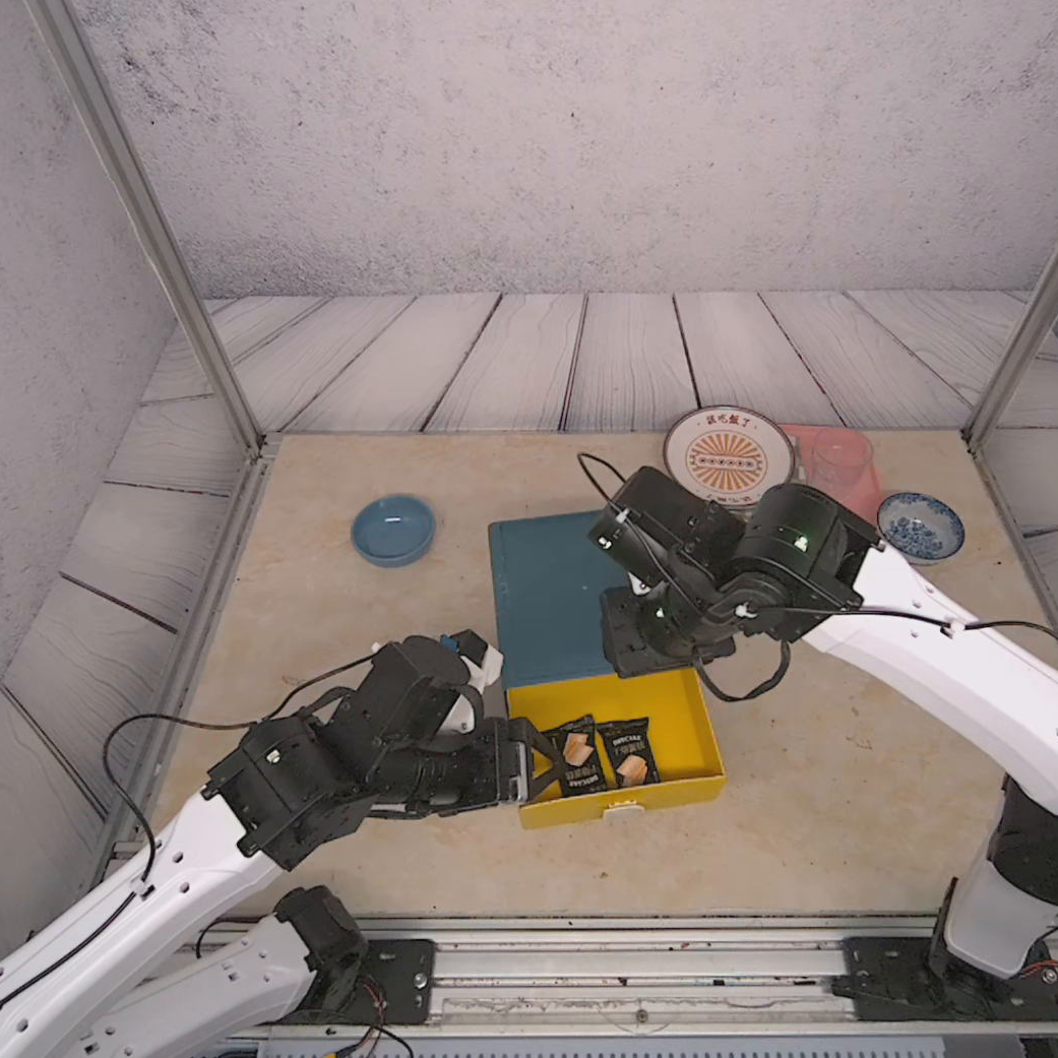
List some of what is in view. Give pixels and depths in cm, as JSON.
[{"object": "aluminium mounting rail", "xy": [492, 979], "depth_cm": 76.1}, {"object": "blue ceramic dish", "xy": [394, 530], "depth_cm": 110.2}]
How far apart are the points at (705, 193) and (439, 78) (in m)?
0.35
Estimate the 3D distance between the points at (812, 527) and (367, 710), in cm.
32.3
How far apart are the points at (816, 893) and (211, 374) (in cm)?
104.9
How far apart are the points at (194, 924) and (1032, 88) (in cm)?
111.8
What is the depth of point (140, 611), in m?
0.96
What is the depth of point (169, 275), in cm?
101.4
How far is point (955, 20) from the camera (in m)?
0.82
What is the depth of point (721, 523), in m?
0.50
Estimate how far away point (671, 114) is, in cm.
89.7
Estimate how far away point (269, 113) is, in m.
0.89
